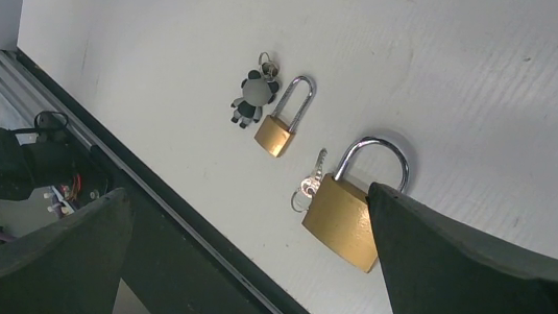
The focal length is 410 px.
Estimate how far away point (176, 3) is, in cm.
42.7
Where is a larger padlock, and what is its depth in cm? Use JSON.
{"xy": [337, 218], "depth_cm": 31.7}
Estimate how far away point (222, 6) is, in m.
0.39
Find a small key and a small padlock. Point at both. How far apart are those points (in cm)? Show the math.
Small key: at (301, 197), depth ≈ 35.4 cm
Small padlock: at (274, 135), depth ≈ 35.4 cm
Offset in the image plane ≈ 5.9 cm
Depth offset = 35.4 − 35.4 = 0.0 cm
Straight-line distance = √(offset in the image plane² + depth offset²) = √(5.9² + 0.0²) = 5.9 cm
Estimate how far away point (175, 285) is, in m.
0.47
